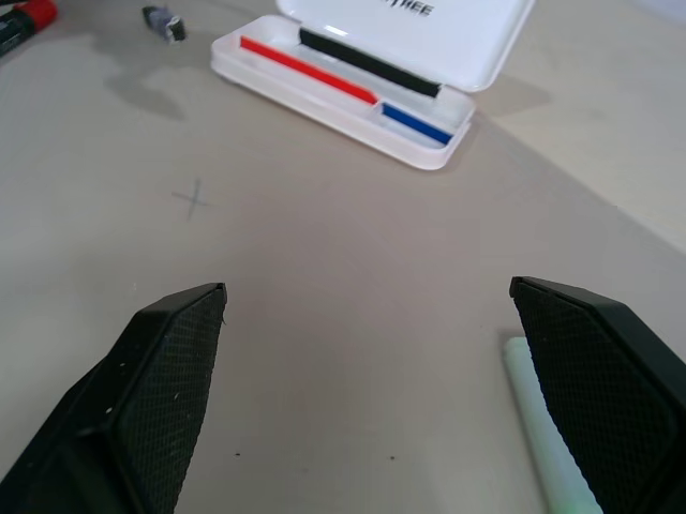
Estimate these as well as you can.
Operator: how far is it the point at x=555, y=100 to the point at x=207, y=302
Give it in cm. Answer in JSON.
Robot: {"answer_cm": 39.5}
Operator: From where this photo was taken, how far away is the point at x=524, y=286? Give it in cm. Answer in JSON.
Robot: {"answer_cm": 9.7}
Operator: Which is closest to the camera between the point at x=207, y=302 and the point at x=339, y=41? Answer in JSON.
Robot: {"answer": "point at x=207, y=302"}
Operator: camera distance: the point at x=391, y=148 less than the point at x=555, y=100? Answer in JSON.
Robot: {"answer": true}
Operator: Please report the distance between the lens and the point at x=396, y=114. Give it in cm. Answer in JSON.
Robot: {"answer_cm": 31.3}
